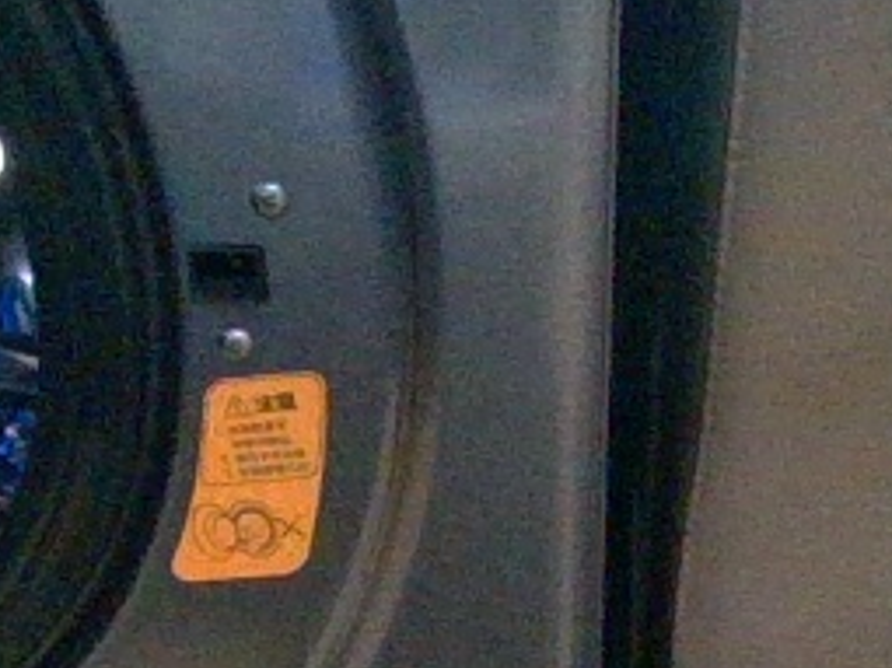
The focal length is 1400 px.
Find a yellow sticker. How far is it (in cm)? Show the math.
Location: (253, 512)
Endpoints: (202, 468), (319, 491)
Size in the image = √((319 − 202)² + (491 − 468)²) = 119 px
Real size ≈ 3.0 cm
Depth = focal length × real size ÷ size in the image = 1400 × 3.0 ÷ 119 = 35.3 cm
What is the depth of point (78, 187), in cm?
32.5
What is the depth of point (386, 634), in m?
0.370
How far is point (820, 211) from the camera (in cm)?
32.4
